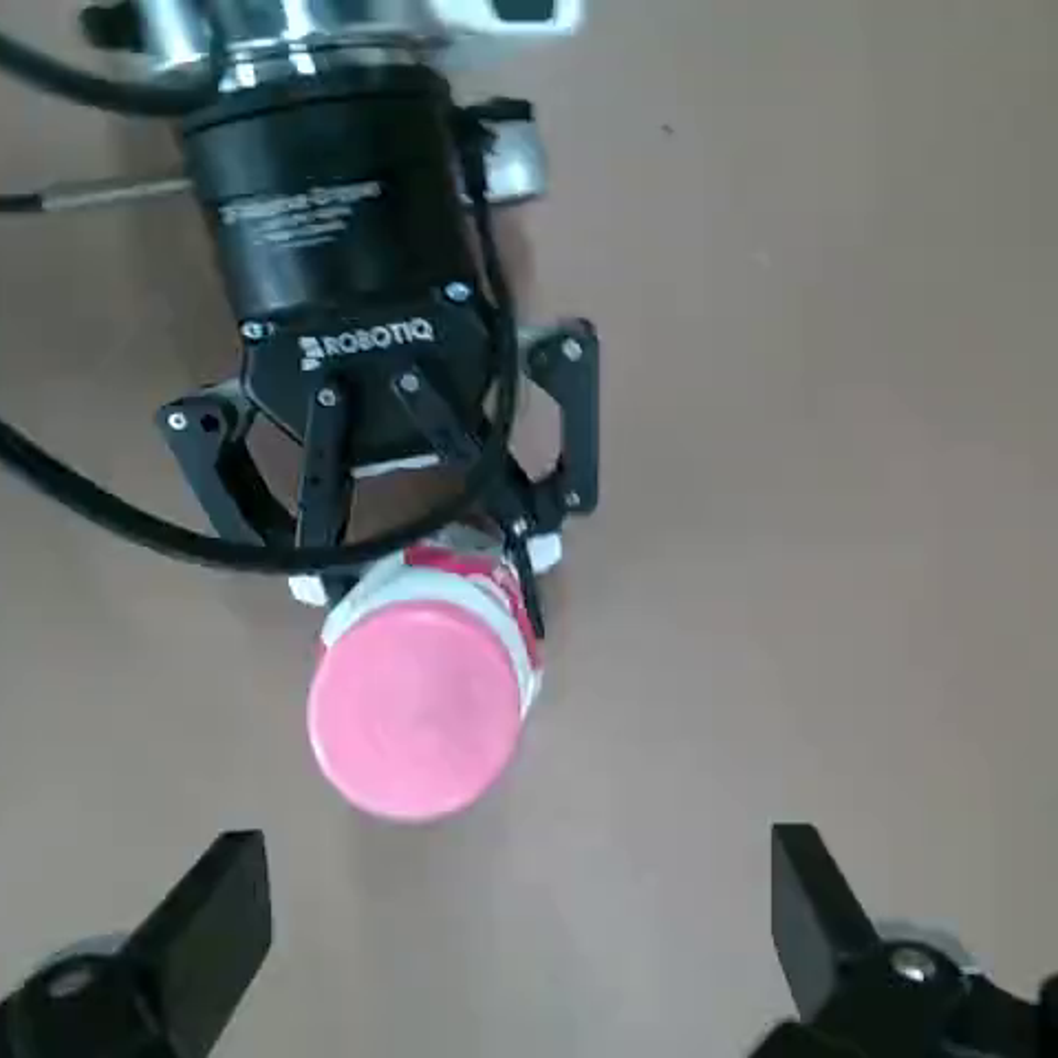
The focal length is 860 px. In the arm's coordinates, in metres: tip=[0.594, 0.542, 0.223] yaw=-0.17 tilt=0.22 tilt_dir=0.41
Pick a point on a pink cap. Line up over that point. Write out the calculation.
Pink cap: pixel (417, 695)
Where the gripper would land: (465, 662)
Gap right in the picture ≈ -0.019 m
Gap up in the picture ≈ 0.022 m, ignoring height (the point only appears below the landing spot because of the viewpoint)
Picture right, in the arm's axes = (cos(yaw), sin(yaw)) = (cos(-0.17), sin(-0.17)) = (0.986, -0.169)
Picture up, in the arm's axes = (-sin(yaw), cos(yaw)) = (0.169, 0.986)
Move = gap right * picture right + gap up * picture up = -0.019 * (0.986, -0.169) + 0.022 * (0.169, 0.986) = (-0.015, 0.025) m
Target = tip + move = (0.594, 0.542) + (-0.015, 0.025) = (0.579, 0.567) m
Length of the move = sqrt((-0.015)^2 + 0.025^2) = 0.029 m
Lined up before moving (within 0.02 m)? 0.029 >= 0.02, so no
